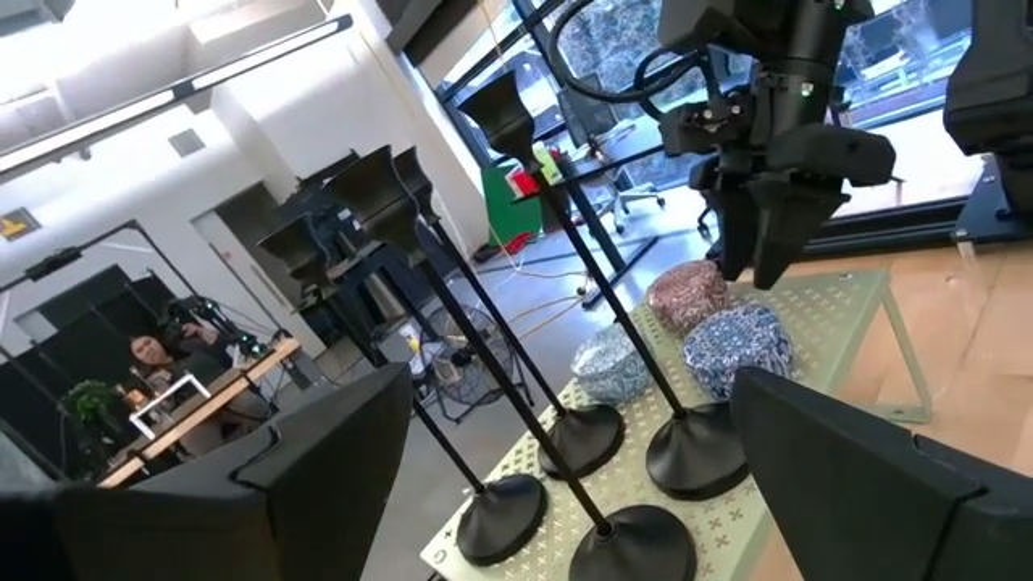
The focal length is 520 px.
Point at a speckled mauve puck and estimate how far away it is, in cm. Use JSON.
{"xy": [686, 296], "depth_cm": 40.6}
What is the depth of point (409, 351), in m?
3.742
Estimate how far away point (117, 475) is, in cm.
241.9
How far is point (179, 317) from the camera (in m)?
3.261
